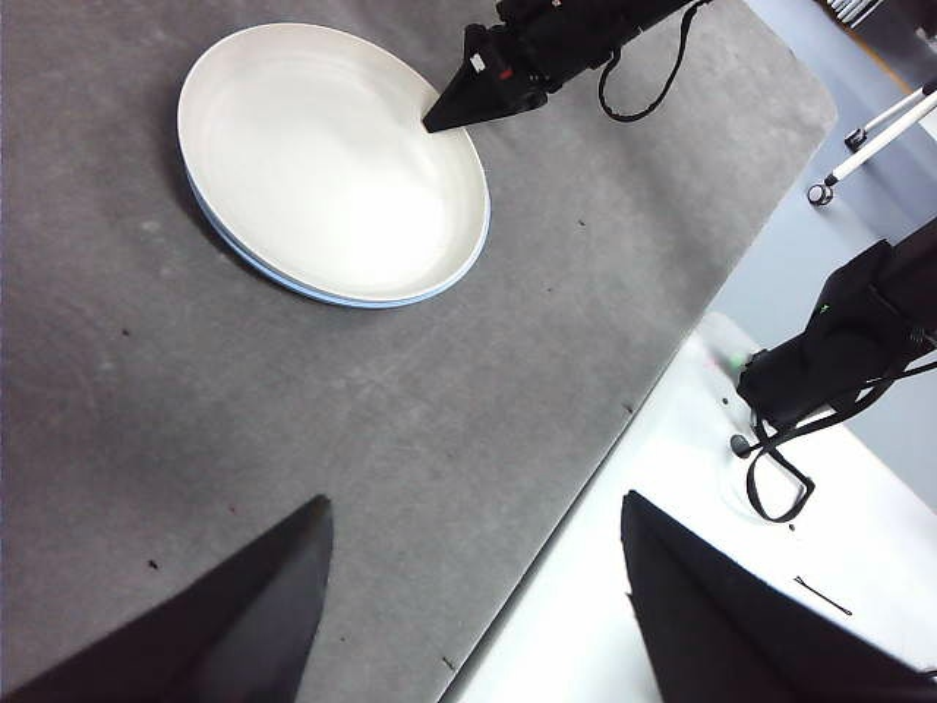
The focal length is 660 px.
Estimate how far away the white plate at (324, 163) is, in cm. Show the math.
Actual size ≈ 21.1 cm
Edge pixels: (230, 35), (429, 297)
Size in the image = √((429 - 230)² + (297 - 35)²) = 329 px
Distance from the camera = focal length · actual size / size in the image = 660 · 21.1 / 329 = 42.3 cm
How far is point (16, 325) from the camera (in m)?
0.331
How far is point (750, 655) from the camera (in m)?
0.074
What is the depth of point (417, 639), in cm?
35.7
